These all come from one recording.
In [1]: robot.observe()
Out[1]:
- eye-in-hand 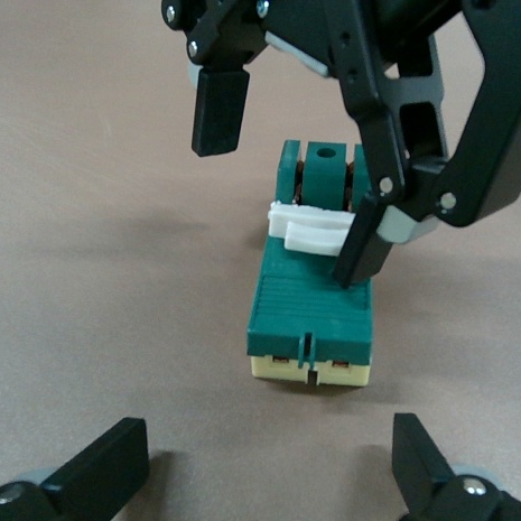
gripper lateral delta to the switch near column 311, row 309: 1.5 cm to the right
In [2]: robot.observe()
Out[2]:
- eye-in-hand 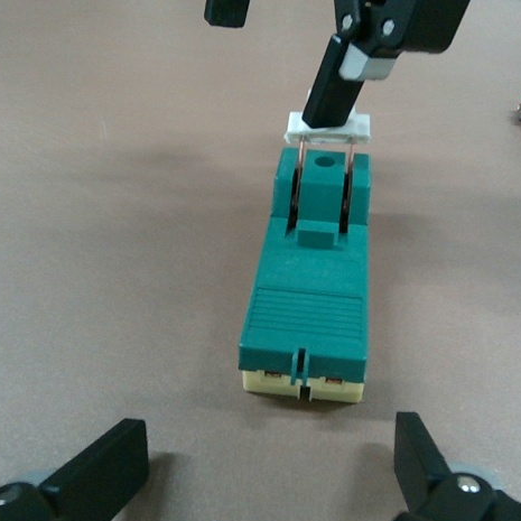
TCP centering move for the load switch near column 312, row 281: 1.6 cm to the right and 5.9 cm up
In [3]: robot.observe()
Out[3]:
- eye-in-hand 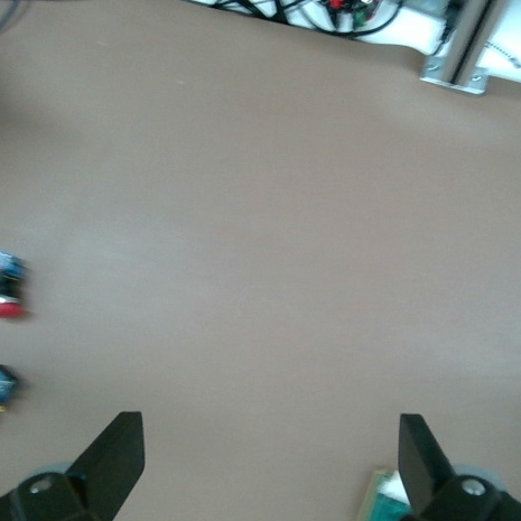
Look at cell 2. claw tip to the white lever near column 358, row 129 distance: 14.6 cm
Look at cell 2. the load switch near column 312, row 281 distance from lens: 16.4 cm
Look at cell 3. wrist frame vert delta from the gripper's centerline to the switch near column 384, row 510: 20.2 cm down
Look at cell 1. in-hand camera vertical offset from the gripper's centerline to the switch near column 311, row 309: 5.0 cm up
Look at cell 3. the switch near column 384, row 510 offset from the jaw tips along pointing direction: 25.9 cm
